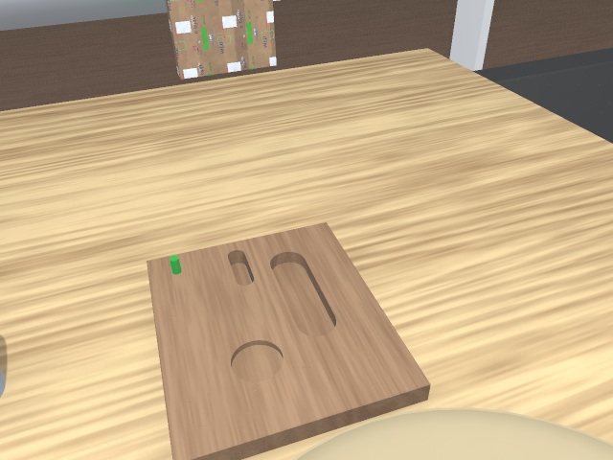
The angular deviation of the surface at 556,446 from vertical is 58°.
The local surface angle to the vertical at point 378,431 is 48°.
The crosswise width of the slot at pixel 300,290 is 1 in.
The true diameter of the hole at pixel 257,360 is 1 in.
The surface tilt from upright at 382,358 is 90°.
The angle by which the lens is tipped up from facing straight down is 54°.
